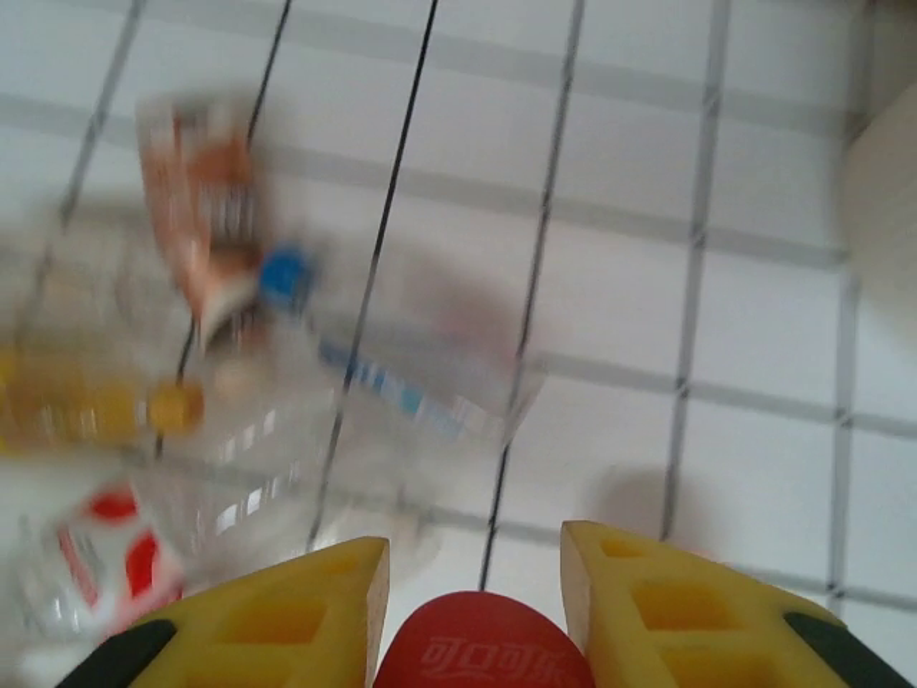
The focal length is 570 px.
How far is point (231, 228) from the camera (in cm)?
30.5
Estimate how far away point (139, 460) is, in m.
0.326
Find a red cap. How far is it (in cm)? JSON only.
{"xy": [466, 638], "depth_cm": 7.5}
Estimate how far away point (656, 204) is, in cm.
36.6
